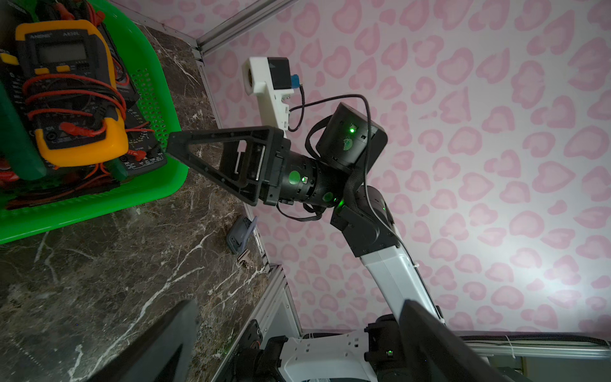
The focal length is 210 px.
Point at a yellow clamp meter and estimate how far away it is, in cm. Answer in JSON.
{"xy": [75, 100], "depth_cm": 21.4}
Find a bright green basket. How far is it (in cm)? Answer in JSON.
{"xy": [162, 116], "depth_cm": 35.8}
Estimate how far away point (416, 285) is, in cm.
27.9
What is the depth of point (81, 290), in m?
0.294
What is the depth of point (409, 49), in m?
0.532
